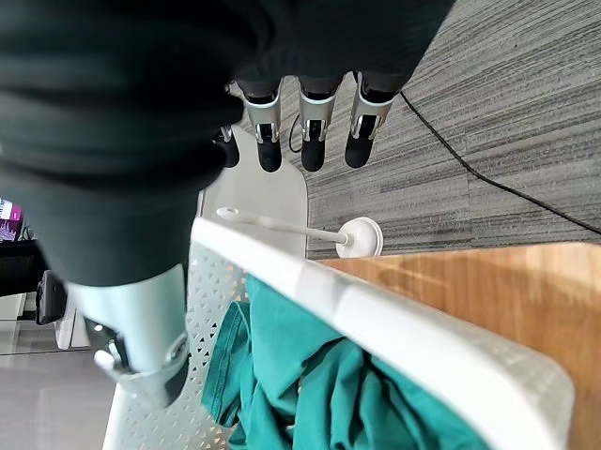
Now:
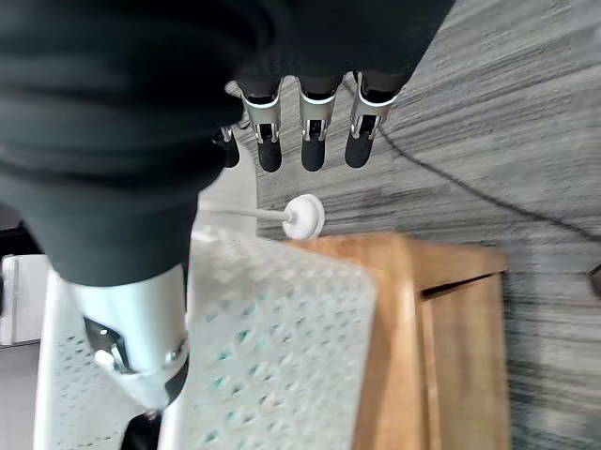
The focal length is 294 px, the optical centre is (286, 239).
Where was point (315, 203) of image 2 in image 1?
[372, 227]
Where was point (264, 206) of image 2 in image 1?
[315, 227]
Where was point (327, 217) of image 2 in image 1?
[388, 241]
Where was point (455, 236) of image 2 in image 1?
hidden
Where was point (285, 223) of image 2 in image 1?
[339, 245]
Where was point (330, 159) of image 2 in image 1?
[389, 182]
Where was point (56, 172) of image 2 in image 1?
on the gripper
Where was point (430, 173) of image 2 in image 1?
[516, 199]
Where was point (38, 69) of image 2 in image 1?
on the gripper
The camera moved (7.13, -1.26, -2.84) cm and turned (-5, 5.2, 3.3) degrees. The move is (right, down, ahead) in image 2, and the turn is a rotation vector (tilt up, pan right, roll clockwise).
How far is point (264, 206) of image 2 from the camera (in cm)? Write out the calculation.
Same point in image 1: (315, 227)
Lens distortion: small
Corrected for the turn = (315, 227) rotated by (5, -5.2, -3.3) degrees = (287, 200)
Disparity in x = 287 - 264 = 23 px
Pixels from centre = 287 - 286 = 1 px
Depth = (focal length × move right - pixels from centre × move ahead) / disparity = (294 × 7.13 - 1 × (-2.84)) / 23 = (2096.22 - (-2.84)) / 23 = 2099.06 / 23 = 91.3 cm
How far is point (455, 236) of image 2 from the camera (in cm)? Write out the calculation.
Same point in image 1: hidden, so can't triangulate
Depth by eye ≈ 53.9 cm
